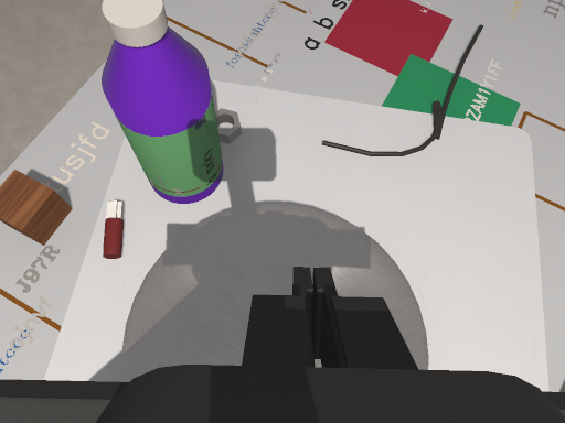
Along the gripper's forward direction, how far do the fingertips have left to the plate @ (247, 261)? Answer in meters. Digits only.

0.203

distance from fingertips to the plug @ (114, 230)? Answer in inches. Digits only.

10.0

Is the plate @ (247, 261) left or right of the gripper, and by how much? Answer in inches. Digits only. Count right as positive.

-1.5

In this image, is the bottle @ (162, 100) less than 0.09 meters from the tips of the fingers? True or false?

False

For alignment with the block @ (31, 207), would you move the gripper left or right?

left

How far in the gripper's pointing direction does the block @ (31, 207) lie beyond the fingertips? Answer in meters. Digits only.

0.192

